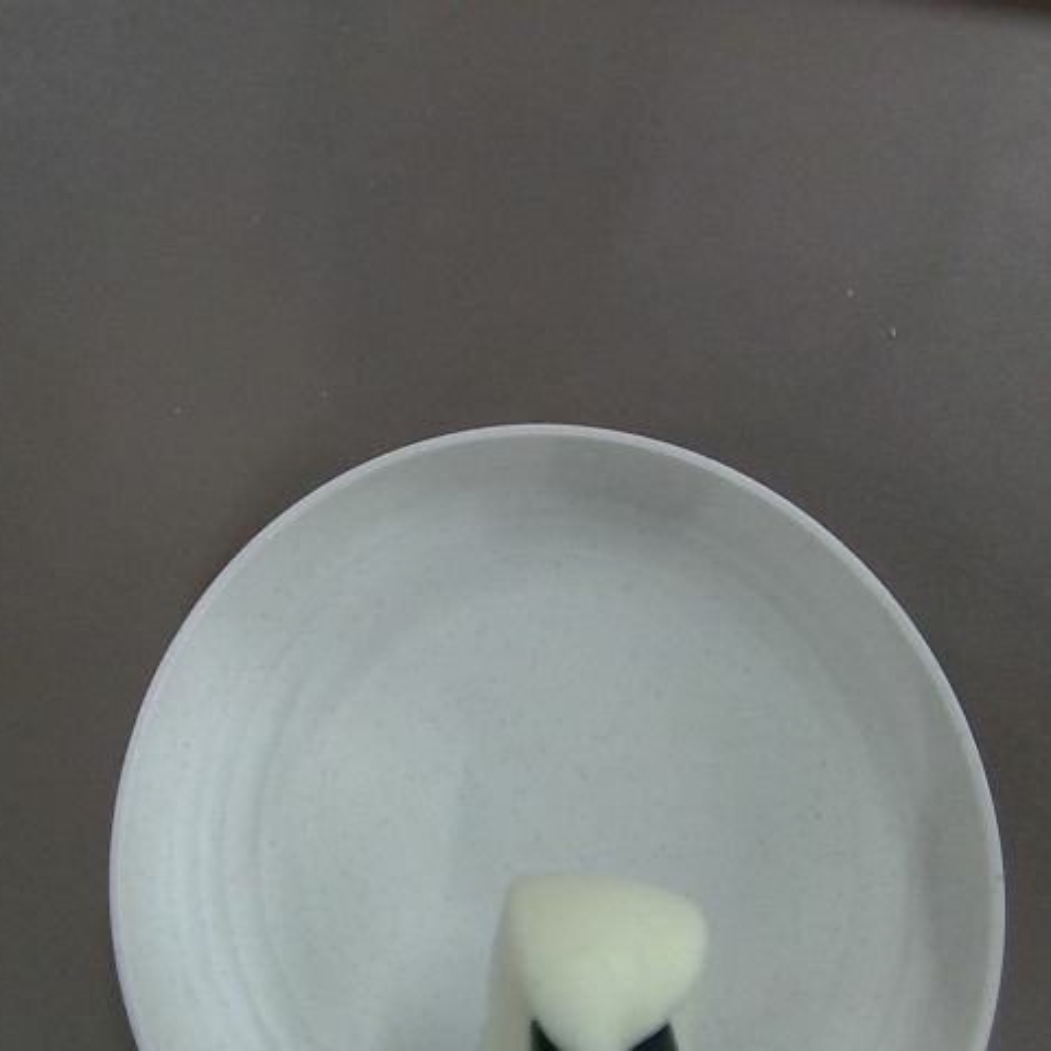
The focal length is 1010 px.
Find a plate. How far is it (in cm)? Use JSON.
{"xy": [513, 651], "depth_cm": 25.5}
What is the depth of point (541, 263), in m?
0.28
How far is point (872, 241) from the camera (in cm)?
26.0
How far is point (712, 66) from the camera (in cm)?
27.7
